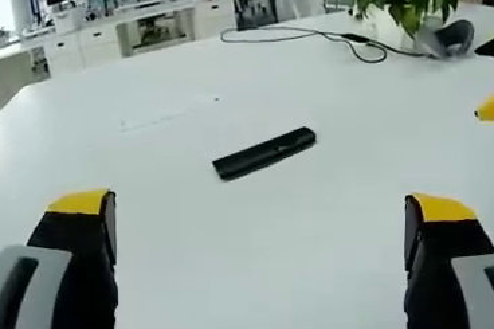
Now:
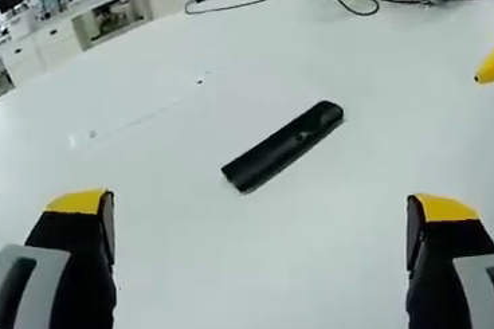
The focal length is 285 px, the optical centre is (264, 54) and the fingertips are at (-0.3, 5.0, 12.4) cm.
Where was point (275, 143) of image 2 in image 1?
[259, 150]
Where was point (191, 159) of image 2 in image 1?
[188, 157]
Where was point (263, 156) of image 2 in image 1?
[246, 158]
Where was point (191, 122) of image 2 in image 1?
[200, 128]
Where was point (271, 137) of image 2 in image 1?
[256, 146]
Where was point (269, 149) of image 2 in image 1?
[252, 153]
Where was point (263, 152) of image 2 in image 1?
[247, 155]
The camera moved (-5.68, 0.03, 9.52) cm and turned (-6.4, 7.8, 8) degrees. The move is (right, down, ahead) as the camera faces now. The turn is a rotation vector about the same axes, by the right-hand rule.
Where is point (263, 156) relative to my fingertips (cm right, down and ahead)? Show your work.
In image 1: (246, 158)
Lens distortion: small
Corrected for the turn = (246, 158) rotated by (6.4, -7.8, -8) degrees = (220, 129)
Disparity in x = 220 - 263 = -43 px
Pixels from centre = 220 - 264 = -44 px
Depth = (focal length * move right - pixels from centre * move ahead) / disparity = (285 * (-5.68) - (-44) * 9.52) / (-43) = (-1618.8 - (-418.88)) / (-43) = -1199.92 / (-43) = 27.9 cm
Right of the camera ≈ -0.1 cm
Down from the camera ≈ 10.4 cm
Offset = (right, down, depth) - fingertips = (-0.1, 10.4, 27.9) - (-0.3, 5.0, 12.4) = (0.2, 5.4, 15.5) cm
Would closing now pinch that exact spot? no
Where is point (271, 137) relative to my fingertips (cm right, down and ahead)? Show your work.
In image 1: (256, 146)
Lens distortion: small
Corrected for the turn = (256, 146) rotated by (6.4, -7.8, -8) degrees = (228, 116)
Disparity in x = 228 - 271 = -43 px
Pixels from centre = 228 - 264 = -36 px
Depth = (focal length * move right - pixels from centre * move ahead) / disparity = (285 * (-5.68) - (-36) * 9.52) / (-43) = (-1618.8 - (-342.72)) / (-43) = -1276.08 / (-43) = 29.7 cm
Right of the camera ≈ 0.8 cm
Down from the camera ≈ 8.9 cm
Offset = (right, down, depth) - fingertips = (0.8, 8.9, 29.7) - (-0.3, 5.0, 12.4) = (1.1, 3.9, 17.3) cm
Would closing now pinch that exact spot? no
